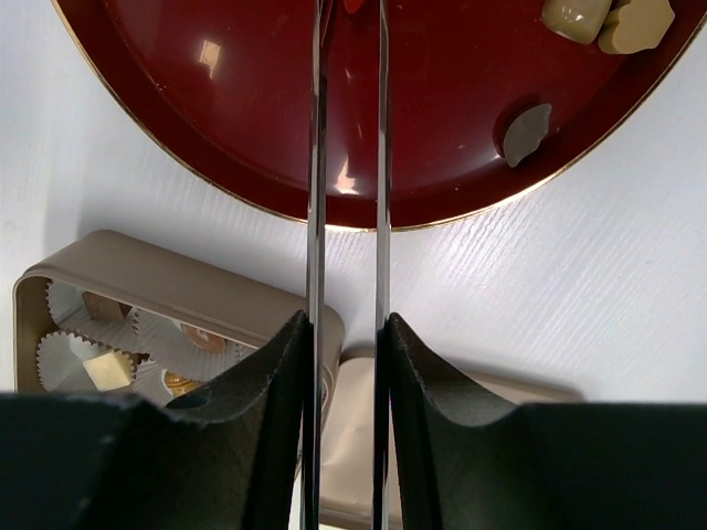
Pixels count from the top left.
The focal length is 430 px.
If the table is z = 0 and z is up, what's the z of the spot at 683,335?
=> 0.0 in
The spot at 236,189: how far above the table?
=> 0.9 in
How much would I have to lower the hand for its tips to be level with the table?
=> 4.5 in
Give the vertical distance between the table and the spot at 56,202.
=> 0.0 in
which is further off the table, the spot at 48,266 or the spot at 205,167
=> the spot at 48,266
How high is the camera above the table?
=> 9.5 in
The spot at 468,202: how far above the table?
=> 0.7 in
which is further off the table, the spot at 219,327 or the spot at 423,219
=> the spot at 219,327
